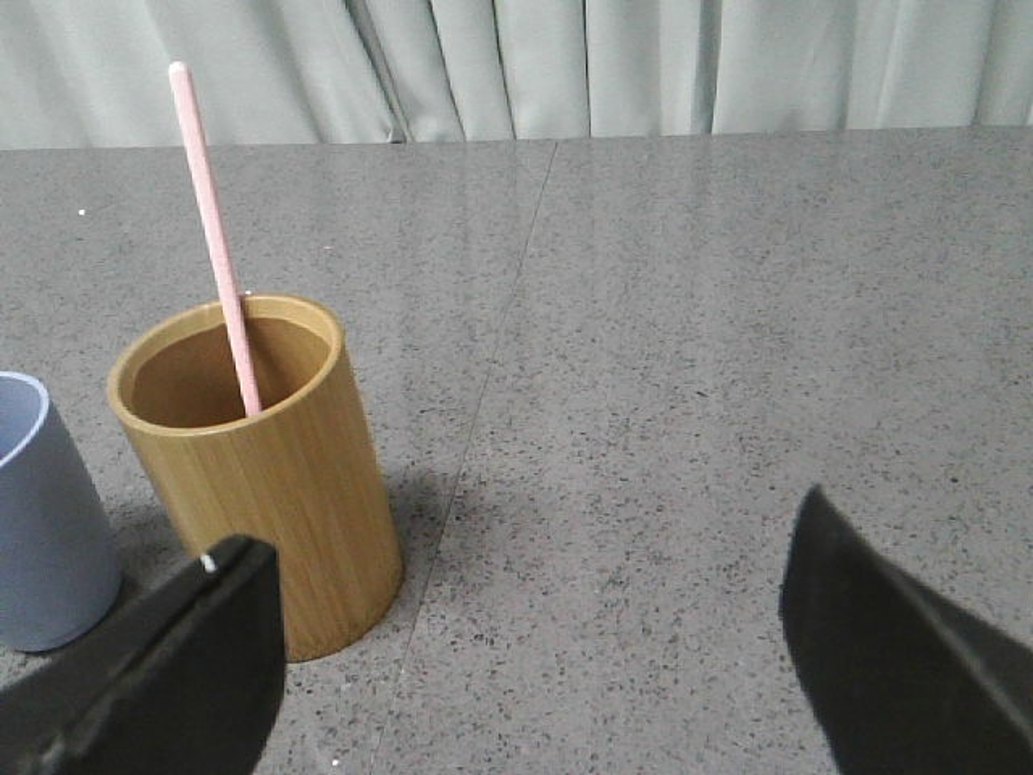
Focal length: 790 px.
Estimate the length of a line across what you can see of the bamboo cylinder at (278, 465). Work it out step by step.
Real size ≈ 14.9 cm
Endpoints: (195, 308), (365, 631)
Size in the image = √((365 - 195)² + (631 - 308)²) = 365 px
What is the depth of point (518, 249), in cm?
58.4
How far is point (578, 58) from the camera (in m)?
0.685
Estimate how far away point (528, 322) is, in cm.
51.1
